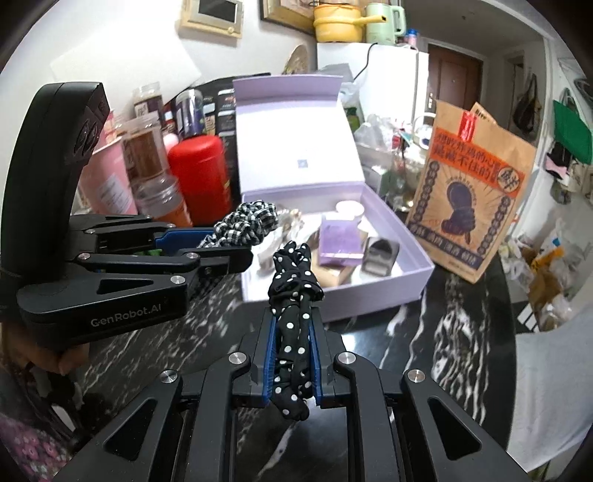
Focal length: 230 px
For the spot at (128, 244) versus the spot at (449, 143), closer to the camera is the spot at (128, 244).
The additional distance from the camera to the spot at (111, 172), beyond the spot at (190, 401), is 15.1cm.
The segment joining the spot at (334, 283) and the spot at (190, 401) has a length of 22.1cm.
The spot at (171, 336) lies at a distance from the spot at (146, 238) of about 16.1cm.
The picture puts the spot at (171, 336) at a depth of 24.2cm.
